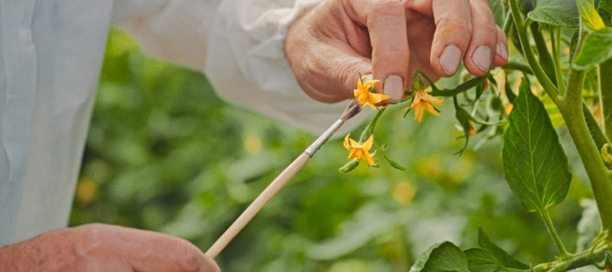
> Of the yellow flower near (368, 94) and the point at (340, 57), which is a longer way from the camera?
the point at (340, 57)
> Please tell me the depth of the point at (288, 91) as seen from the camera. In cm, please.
roughly 101.6 centimeters
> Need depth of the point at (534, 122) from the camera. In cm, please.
roughly 71.8 centimeters
